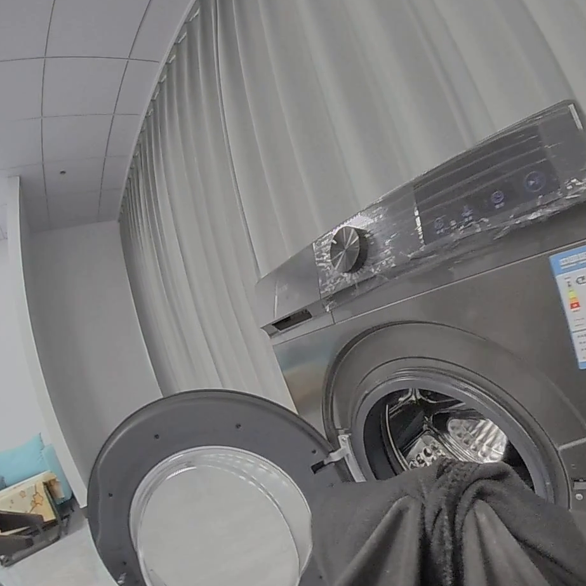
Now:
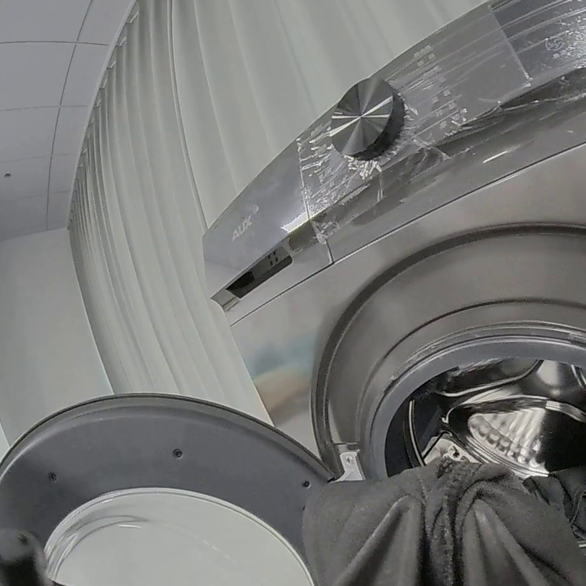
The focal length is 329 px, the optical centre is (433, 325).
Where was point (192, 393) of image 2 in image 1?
[232, 380]
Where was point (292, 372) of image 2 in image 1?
[311, 379]
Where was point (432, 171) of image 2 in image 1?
[382, 285]
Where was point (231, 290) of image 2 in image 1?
[274, 325]
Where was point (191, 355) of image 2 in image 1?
[233, 349]
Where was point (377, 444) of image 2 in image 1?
[358, 431]
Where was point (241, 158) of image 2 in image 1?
[281, 192]
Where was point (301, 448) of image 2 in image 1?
[314, 430]
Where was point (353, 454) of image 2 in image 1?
[346, 436]
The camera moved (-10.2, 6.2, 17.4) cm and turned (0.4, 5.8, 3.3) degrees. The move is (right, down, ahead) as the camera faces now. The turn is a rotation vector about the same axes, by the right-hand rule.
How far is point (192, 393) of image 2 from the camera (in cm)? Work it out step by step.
In image 1: (232, 380)
Lens distortion: too large to triangulate
Depth by eye: about 141.0 cm
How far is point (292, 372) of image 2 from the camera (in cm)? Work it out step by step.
In image 1: (311, 379)
Lens distortion: too large to triangulate
Depth by eye: about 34.1 cm
